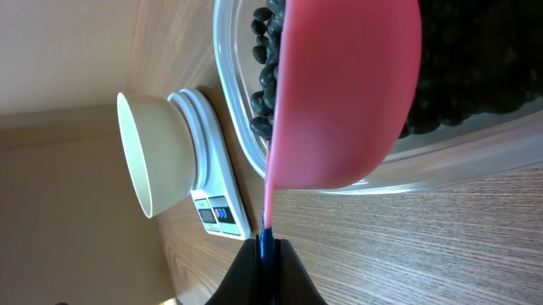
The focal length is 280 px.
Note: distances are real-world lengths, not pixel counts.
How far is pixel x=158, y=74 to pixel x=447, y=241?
56.7 centimetres
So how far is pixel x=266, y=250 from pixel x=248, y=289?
2.0 centimetres
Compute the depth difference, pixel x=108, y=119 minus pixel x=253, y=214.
68.5 centimetres
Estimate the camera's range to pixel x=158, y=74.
56.4 centimetres
